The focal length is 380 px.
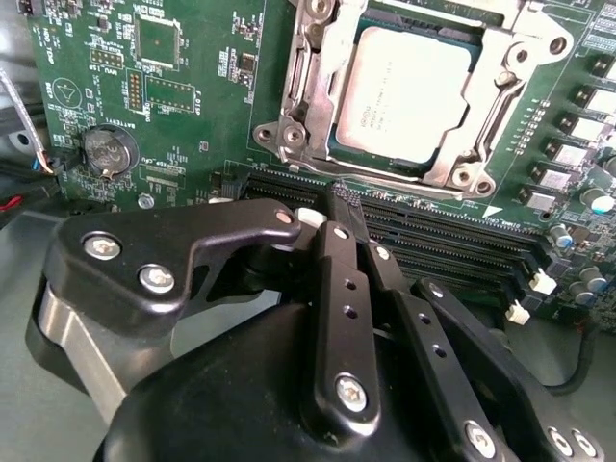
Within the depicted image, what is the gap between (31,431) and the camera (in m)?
0.11

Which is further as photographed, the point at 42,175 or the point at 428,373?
the point at 42,175

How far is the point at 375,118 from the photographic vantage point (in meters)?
0.14

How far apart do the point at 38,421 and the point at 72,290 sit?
7.5 cm

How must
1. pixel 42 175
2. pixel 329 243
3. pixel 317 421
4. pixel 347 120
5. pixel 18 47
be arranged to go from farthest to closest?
pixel 42 175 → pixel 18 47 → pixel 347 120 → pixel 329 243 → pixel 317 421

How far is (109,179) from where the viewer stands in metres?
0.17

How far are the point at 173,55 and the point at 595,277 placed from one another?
20.5cm

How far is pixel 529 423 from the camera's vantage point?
8.4cm

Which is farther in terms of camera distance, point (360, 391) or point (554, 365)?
point (554, 365)

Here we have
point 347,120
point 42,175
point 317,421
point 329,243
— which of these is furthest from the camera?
point 42,175

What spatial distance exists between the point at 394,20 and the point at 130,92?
106 mm

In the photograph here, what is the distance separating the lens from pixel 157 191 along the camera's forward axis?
0.18 metres

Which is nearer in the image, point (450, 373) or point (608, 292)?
point (450, 373)

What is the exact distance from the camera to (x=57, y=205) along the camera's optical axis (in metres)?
0.19

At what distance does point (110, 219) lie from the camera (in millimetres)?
81

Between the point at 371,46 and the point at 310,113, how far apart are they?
0.103 ft

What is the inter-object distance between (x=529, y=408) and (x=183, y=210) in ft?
0.31

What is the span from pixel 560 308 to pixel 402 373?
0.15 meters

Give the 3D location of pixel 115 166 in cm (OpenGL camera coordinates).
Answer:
(-8.5, 2.7, -16.8)

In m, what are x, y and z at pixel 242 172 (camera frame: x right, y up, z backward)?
(-0.028, 0.024, -0.167)

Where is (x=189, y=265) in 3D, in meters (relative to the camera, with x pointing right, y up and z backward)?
(-0.025, -0.008, -0.080)

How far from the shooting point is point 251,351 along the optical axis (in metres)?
0.07

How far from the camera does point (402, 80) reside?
0.437 ft
